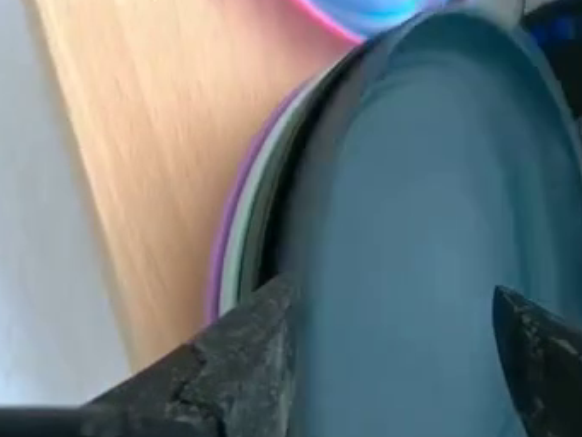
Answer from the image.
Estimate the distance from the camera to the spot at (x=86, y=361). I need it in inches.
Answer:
Roughly 11.8 inches.
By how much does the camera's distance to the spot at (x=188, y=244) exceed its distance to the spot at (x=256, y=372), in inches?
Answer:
4.0 inches.
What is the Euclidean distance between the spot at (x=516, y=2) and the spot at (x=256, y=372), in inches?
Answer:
Approximately 101.7 inches.
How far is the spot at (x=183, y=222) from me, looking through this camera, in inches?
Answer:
It's about 6.9 inches away.
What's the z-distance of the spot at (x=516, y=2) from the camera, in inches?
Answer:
Close to 89.4 inches.
